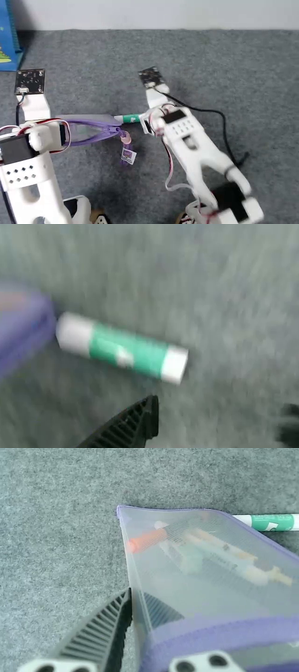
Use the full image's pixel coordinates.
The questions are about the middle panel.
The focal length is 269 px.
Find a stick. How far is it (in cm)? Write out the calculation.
Position in the image: (122, 348)
Endpoints: (56, 328), (185, 368)
Apparent size = √((185 − 56)² + (368 − 328)²) = 135 px
True size ≈ 8.7 cm
Distance = focal length × true size / apparent size = 269 × 8.7 / 135 = 17.3 cm
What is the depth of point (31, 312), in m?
0.159
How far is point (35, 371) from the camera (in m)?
0.181
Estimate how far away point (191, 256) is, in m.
0.195
